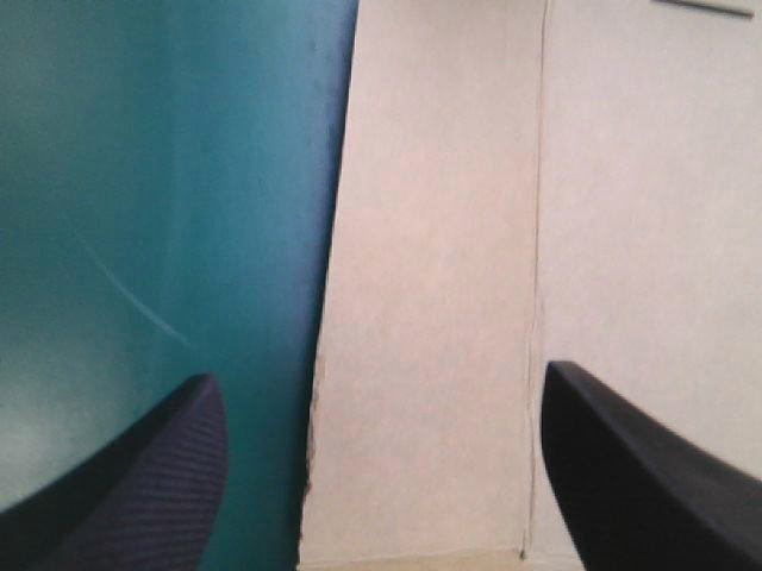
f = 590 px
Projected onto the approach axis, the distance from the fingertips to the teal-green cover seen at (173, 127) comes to 13.9cm.
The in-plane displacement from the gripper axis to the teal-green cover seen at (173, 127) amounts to 8.1cm to the left and 3.6cm up.
